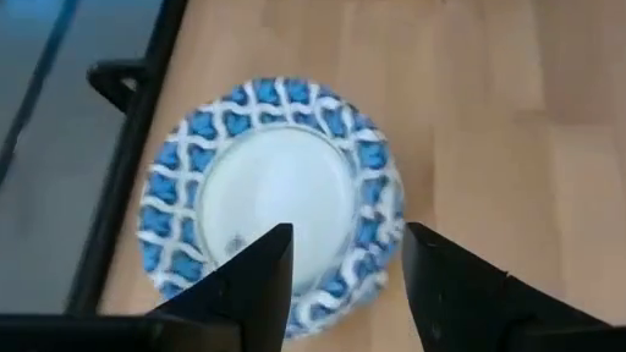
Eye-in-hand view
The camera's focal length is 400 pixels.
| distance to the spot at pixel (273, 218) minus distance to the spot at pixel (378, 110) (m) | -0.08 |
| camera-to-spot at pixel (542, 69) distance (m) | 0.36 |
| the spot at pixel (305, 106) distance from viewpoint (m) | 0.29 |
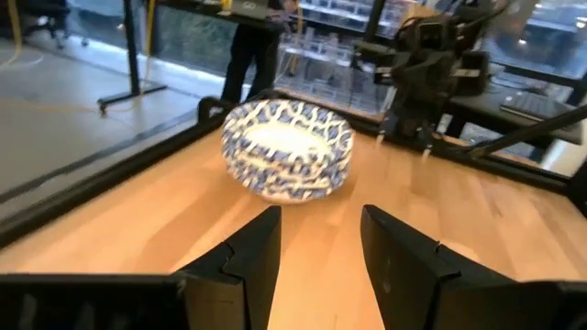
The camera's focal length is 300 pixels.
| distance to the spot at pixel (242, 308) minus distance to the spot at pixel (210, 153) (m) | -0.45 |
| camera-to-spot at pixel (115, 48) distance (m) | 3.80 |
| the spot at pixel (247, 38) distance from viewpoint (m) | 2.35 |
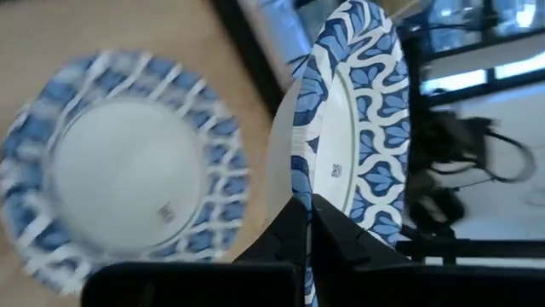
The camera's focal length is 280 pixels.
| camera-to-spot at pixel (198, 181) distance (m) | 0.28 |
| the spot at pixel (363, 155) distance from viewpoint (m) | 0.20 |
